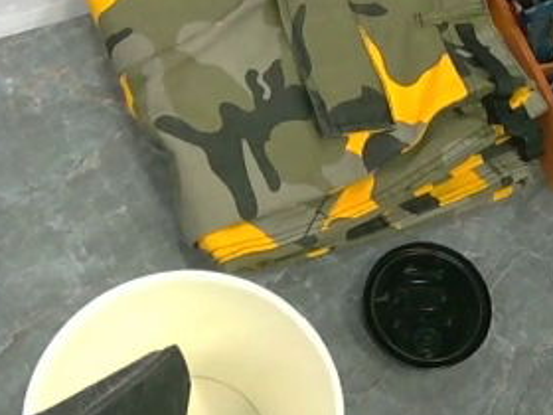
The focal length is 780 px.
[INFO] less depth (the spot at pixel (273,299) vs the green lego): Not in this picture
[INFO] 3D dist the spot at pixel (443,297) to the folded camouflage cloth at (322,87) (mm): 171
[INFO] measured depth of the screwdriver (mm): No screwdriver in this image
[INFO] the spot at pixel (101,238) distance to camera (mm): 537
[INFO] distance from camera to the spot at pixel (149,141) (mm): 575
